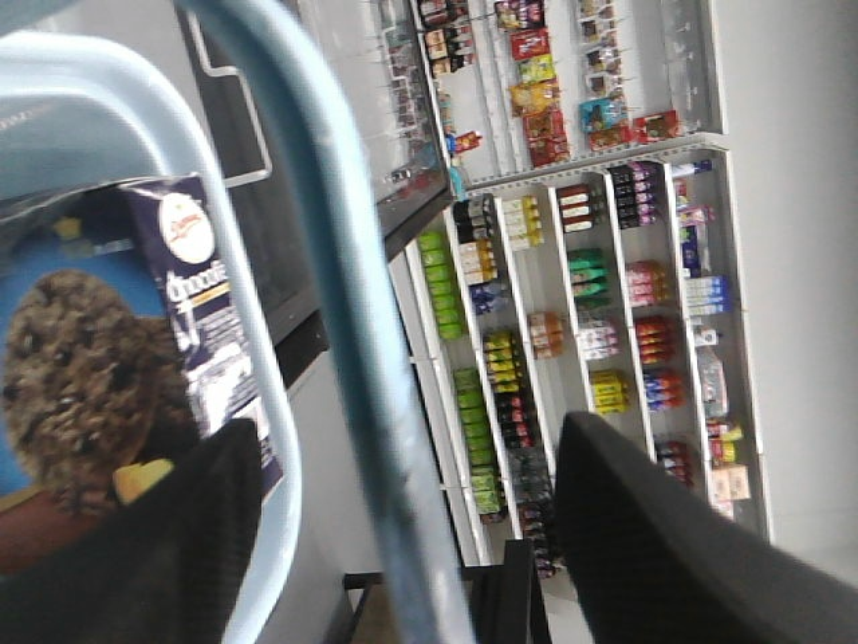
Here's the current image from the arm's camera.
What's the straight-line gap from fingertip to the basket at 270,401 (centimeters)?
About 14.1cm from the basket at 270,401.
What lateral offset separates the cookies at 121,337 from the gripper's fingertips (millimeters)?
Estimate: 91mm to the left.
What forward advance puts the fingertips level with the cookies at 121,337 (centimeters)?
Approximately 9.1cm.
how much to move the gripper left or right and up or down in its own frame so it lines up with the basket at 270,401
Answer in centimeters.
It's 5.3cm to the left and 5.9cm down in the gripper's frame.
